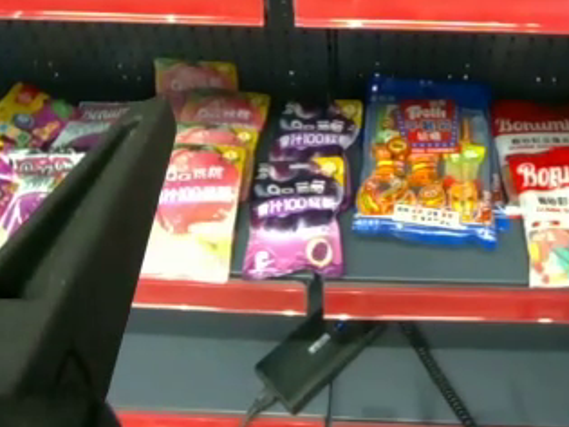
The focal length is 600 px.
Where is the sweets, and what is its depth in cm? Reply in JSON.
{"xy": [416, 163], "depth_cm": 70.9}
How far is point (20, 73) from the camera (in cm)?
84.8
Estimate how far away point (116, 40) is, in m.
0.803
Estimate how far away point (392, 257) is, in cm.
66.3
